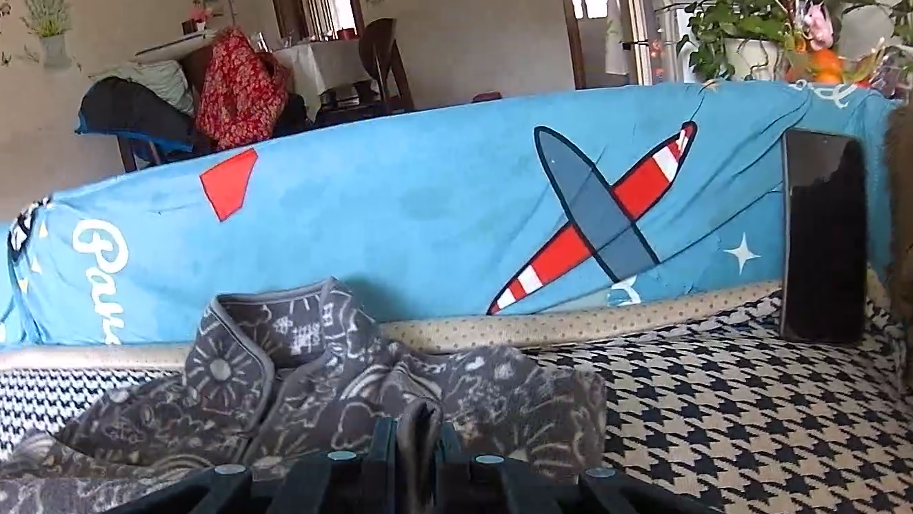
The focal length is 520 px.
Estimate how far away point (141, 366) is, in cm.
44.3
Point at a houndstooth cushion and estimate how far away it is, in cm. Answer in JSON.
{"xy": [816, 444], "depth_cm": 21.1}
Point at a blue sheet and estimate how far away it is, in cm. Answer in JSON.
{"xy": [609, 195], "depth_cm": 34.8}
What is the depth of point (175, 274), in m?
0.445
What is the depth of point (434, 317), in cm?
39.8
